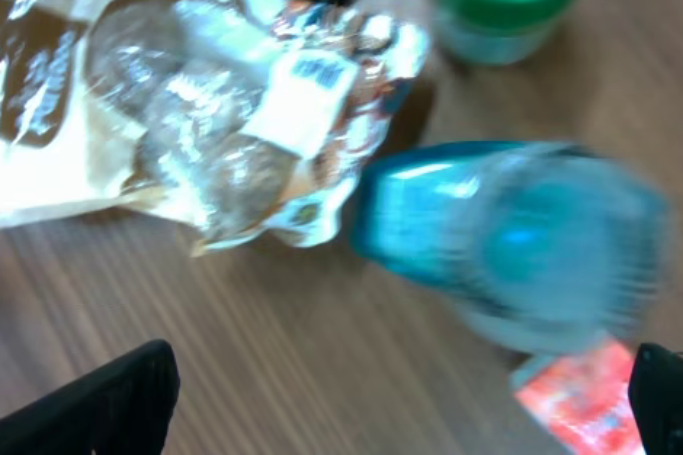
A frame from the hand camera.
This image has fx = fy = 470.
Along the approach axis only, how far from the fingertips to the small red packet at 582,397? Measure in meters. Roughly is fine. Use a full sentence.
The approach-axis offset between the TCP and the small red packet at 582,397 is 0.08 meters.

What translation, sideways and vertical only, points the jaws at the small red packet at 582,397? Measure in meters. Roughly is fine. Use a full sentence.
To line the gripper up with the small red packet at 582,397, it should move 0.08 meters right and 0.10 meters down.

